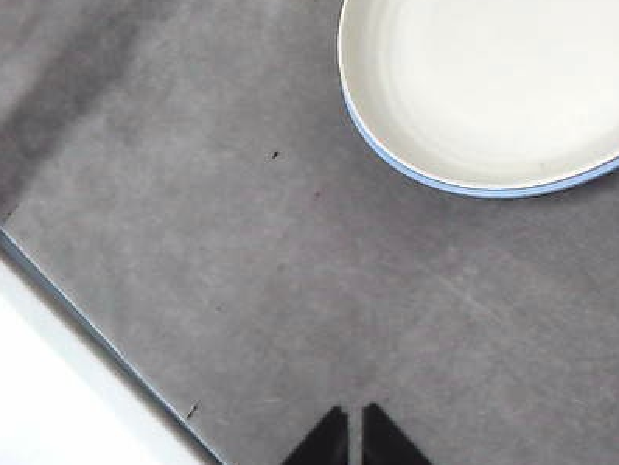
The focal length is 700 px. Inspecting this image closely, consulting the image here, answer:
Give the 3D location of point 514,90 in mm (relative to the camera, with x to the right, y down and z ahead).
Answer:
(107, -74, 365)

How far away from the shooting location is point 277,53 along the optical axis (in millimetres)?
455

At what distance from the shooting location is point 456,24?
39.6 centimetres

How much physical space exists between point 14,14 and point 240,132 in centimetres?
26.9

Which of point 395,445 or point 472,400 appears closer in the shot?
point 395,445

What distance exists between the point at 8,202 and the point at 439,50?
0.32 m

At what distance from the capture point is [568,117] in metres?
0.34

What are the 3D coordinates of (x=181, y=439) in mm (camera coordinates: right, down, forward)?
(-70, 113, 385)

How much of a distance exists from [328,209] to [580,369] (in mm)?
162

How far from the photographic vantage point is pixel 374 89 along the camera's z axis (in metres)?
0.40

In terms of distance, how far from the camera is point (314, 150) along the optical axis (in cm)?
41.7

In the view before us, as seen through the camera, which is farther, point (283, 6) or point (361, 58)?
point (283, 6)

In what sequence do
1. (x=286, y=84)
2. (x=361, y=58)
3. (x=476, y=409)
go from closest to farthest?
1. (x=476, y=409)
2. (x=361, y=58)
3. (x=286, y=84)

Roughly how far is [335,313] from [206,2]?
25.4 centimetres

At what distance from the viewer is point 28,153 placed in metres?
0.53

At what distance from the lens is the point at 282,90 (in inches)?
17.43

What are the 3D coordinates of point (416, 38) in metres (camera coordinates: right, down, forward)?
(0.061, -0.112, 0.405)

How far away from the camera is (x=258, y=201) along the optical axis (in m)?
0.42

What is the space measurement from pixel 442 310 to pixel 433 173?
0.07 metres

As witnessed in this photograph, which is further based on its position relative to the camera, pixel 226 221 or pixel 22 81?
pixel 22 81

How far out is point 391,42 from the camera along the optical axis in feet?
1.35

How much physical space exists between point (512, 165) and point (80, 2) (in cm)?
37.8

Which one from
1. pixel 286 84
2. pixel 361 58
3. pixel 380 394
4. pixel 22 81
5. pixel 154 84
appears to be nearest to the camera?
pixel 380 394
